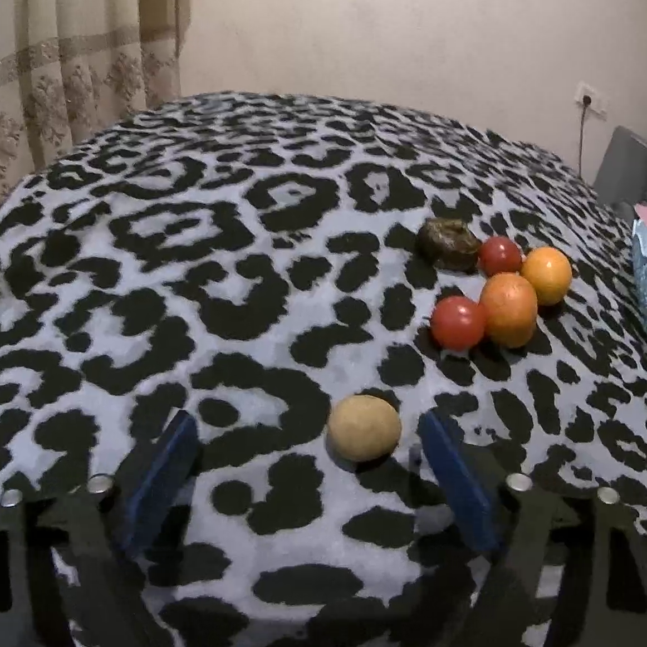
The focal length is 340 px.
required jaw opening for the tan fruit at (364,427): 1.1 in.
the tan fruit at (364,427) z-depth: 4.5 in.
